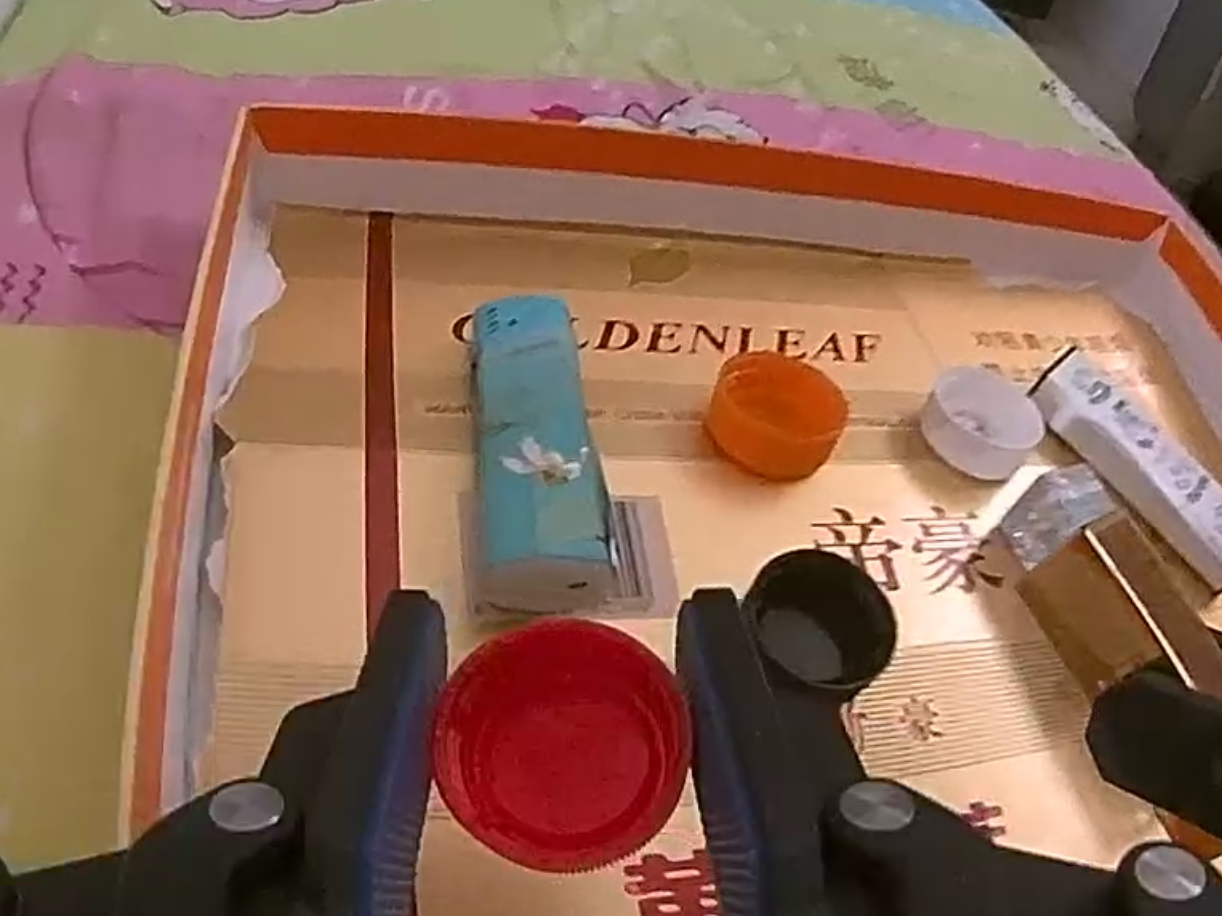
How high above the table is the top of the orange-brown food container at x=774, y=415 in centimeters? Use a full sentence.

The top of the orange-brown food container at x=774, y=415 is 1.7 centimetres above the table.

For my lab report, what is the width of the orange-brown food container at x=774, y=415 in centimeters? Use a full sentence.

A grasp on the orange-brown food container at x=774, y=415 requires a jaw opening of about 2.9 centimetres.

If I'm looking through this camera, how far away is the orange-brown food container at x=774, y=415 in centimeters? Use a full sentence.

The scene depth at the orange-brown food container at x=774, y=415 is 21.4 centimetres.

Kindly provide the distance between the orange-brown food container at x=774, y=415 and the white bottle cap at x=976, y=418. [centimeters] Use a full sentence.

A straight line from the orange-brown food container at x=774, y=415 to the white bottle cap at x=976, y=418 would be 5.3 centimetres long.

